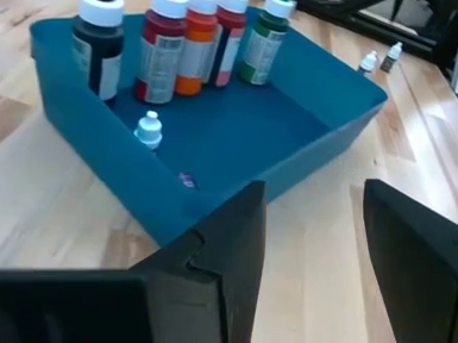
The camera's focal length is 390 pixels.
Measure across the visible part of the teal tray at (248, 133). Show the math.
Physical size ≈ 25.0 cm
Edges: (61, 133), (369, 119)
Size in the image = √((369 - 61)² + (133 - 119)²) = 308 px
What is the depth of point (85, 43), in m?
0.258
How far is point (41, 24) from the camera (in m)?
0.258
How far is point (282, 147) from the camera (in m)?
0.368
